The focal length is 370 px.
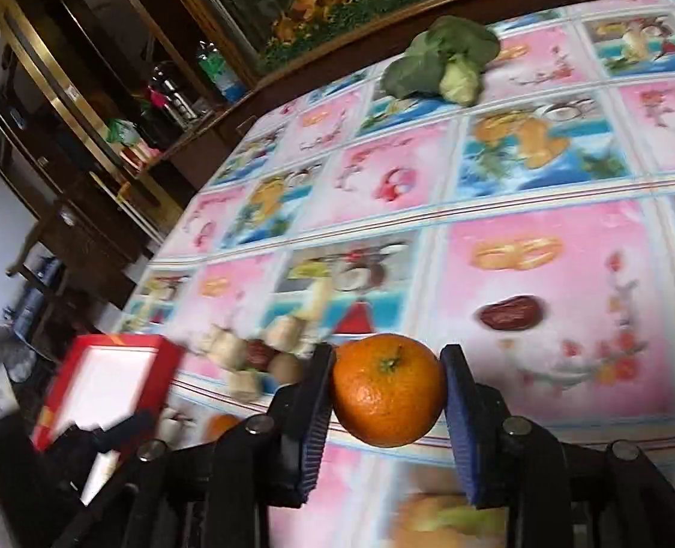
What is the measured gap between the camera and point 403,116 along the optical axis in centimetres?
37.6

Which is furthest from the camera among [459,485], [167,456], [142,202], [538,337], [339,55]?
[142,202]

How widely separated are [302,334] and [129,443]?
157mm

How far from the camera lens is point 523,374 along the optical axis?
0.481ft

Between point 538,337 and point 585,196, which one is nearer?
point 538,337

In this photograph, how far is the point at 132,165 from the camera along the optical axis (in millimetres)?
1834

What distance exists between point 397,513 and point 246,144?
0.61 meters

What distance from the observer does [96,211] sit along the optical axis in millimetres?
3055

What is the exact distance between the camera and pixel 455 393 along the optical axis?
0.09 metres

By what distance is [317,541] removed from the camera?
0.15 meters

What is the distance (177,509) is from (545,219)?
0.22m

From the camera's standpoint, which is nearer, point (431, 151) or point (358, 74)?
point (431, 151)

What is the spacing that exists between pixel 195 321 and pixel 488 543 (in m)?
0.31

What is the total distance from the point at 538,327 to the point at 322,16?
52.50 inches

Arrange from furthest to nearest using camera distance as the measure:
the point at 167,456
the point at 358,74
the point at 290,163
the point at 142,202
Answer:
the point at 142,202 → the point at 358,74 → the point at 290,163 → the point at 167,456

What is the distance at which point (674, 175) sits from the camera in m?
0.15

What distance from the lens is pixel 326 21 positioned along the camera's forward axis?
1099mm

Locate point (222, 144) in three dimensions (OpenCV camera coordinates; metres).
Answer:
(-0.506, -0.547, 1.465)

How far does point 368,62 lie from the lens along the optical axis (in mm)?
1126

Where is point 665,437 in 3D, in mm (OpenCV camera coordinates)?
(124, 66, 90)

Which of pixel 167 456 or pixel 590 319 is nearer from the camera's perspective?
pixel 167 456

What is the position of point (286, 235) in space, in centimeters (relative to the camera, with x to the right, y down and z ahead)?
(-4.8, -3.6, 34.1)

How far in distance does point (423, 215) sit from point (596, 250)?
122mm
